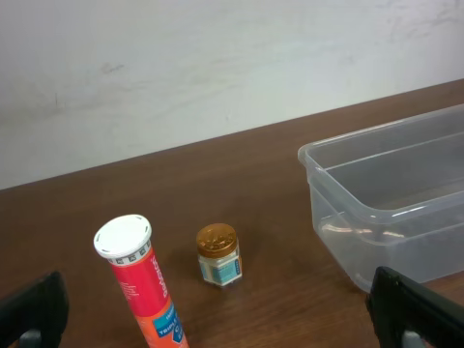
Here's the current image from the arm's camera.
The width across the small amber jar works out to four centimetres.
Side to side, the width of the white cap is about three centimetres.
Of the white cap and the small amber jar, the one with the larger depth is the small amber jar.
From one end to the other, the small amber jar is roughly six centimetres.
